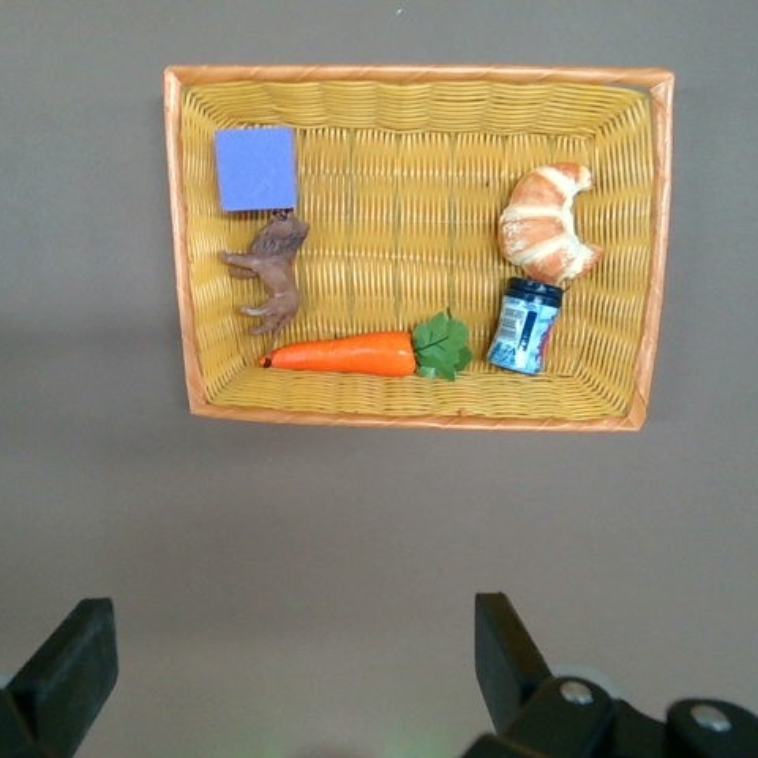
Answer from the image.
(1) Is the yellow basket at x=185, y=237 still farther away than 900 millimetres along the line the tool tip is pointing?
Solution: no
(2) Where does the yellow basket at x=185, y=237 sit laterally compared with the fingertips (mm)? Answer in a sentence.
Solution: It comes to 110 millimetres left.
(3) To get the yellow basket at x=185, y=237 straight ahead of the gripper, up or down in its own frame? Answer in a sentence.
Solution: It's up.
